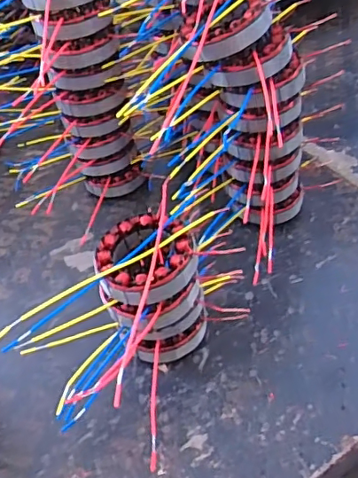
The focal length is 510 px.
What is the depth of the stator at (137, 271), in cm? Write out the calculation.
Opposite edges: (94, 259), (197, 259)
Real span ≈ 8.8 cm
Span in pixels = 197 - 94 = 103 px
Depth = focal length · real span / span in pixels = 510 · 8.8 / 103 = 43.6 cm
